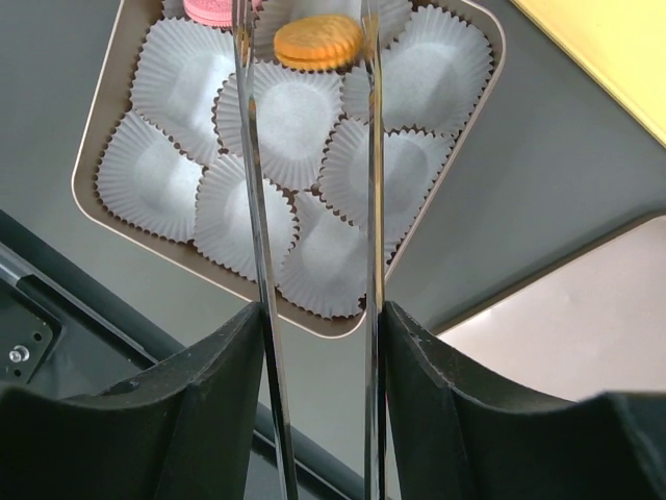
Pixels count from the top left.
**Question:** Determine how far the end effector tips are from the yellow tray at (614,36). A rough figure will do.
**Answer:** 9 in.

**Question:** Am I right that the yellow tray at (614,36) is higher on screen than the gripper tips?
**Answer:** Yes.

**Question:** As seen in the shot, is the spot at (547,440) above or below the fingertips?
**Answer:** Below.

